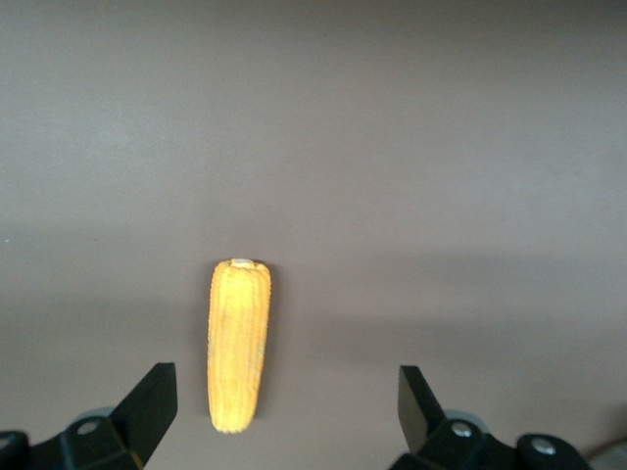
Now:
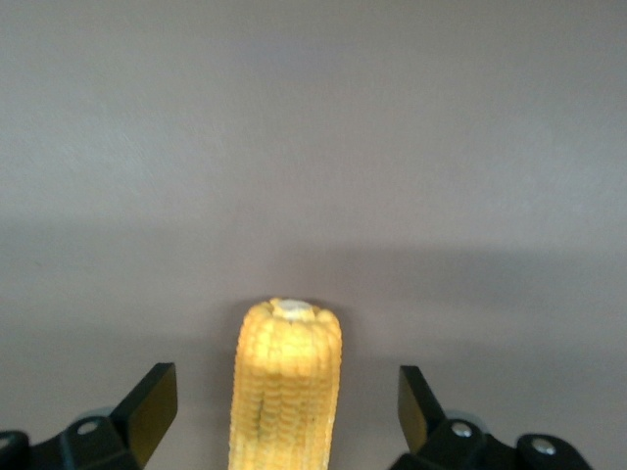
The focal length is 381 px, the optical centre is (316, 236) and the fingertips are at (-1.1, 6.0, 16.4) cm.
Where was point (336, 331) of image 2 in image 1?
[266, 275]
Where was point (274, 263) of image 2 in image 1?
[234, 238]
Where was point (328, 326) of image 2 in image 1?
[261, 272]
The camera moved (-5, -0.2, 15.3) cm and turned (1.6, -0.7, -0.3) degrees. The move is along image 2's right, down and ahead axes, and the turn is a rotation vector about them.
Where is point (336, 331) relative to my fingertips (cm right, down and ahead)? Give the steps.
Same point in image 1: (266, 275)
Lens distortion: small
With the camera's turn undone = (266, 275) rotated by (-1.6, 0.7, 0.3) degrees = (270, 285)
Disparity in x = 270 − 336 = -66 px
Pixels from centre = 270 − 316 = -46 px
Depth = (focal length × move right − pixels from centre × move ahead) / disparity = (381 × (-5) − (-46) × 15.3) / (-66) = (-1905 − (-703.8)) / (-66) = -1201.2 / (-66) = 18.2 cm
Right of the camera = (x − centre x) × depth / focal length = (336 − 316) × 18.2 / 381 = 1.0 cm
Down from the camera = (y − centre y) × depth / focal length = (331 − 236) × 18.2 / 381 = 4.5 cm
Offset = (right, down, depth) − fingertips = (1.0, 4.5, 18.2) − (-1.1, 6.0, 16.4) = (2.1, -1.5, 1.8) cm
Would closing now pinch that exact spot? no
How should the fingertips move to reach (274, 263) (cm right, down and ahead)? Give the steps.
Same point in image 1: (234, 238)
Lens distortion: small
With the camera's turn undone = (234, 238) rotated by (-1.6, 0.7, 0.3) degrees = (239, 248)
Disparity in x = 239 − 274 = -35 px
Pixels from centre = 239 − 316 = -77 px
Depth = (focal length × move right − pixels from centre × move ahead) / disparity = (381 × (-5) − (-77) × 15.3) / (-35) = (-1905 − (-1178.1)) / (-35) = -726.9 / (-35) = 20.8 cm
Right of the camera = (x − centre x) × depth / focal length = (274 − 316) × 20.8 / 381 = -2.3 cm
Down from the camera = (y − centre y) × depth / focal length = (263 − 236) × 20.8 / 381 = 1.5 cm
Offset = (right, down, depth) − fingertips = (-2.3, 1.5, 20.8) − (-1.1, 6.0, 16.4) = (-1.2, -4.5, 4.4) cm
Would closing now pinch that exact spot? no
